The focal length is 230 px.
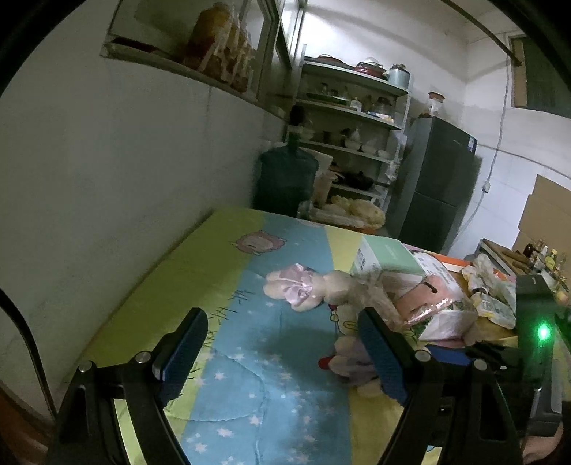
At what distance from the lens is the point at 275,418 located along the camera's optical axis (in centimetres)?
12.8

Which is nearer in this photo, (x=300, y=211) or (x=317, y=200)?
(x=300, y=211)

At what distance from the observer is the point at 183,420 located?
0.110m

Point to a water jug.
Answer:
[286,176]

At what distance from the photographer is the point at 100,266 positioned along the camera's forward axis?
0.163 m

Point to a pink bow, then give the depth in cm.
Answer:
[304, 286], 24.1 cm

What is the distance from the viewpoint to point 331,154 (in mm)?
2040

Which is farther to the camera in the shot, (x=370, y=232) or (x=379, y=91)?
(x=379, y=91)

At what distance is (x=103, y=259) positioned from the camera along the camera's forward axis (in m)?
0.169

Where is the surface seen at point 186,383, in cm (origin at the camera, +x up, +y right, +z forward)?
(-12.2, -8.2, 14.1)

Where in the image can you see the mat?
[271,359]

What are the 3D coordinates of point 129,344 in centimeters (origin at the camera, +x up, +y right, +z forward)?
(-10.3, -15.0, 15.6)

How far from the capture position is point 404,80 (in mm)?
1445

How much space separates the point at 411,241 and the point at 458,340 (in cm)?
196.4

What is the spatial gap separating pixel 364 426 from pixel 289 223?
37.9cm

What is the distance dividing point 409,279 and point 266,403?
0.665ft

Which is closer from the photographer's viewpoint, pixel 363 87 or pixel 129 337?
pixel 129 337

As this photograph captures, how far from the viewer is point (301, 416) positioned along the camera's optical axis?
132 mm

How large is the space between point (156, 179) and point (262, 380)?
0.259 meters

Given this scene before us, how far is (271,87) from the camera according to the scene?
1.417m
